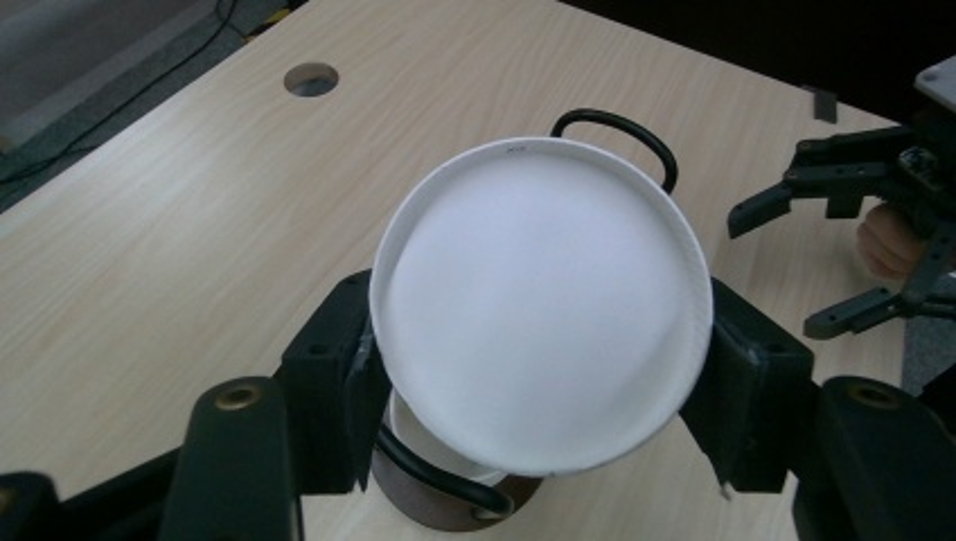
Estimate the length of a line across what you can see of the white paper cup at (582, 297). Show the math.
Actual size ≈ 5.5 cm
Edge pixels: (376, 336), (709, 274)
Size in the image = √((709 − 376)² + (336 − 274)²) = 339 px
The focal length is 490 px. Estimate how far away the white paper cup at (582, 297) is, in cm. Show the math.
Depth = focal length × actual size ÷ size in the image = 490 × 5.5 ÷ 339 = 7.9 cm
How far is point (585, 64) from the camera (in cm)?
47.7
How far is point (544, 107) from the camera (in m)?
0.440
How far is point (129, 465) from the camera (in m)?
0.266
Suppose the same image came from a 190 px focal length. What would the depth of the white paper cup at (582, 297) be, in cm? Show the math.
Depth = focal length × actual size ÷ size in the image = 190 × 5.5 ÷ 339 = 3.1 cm
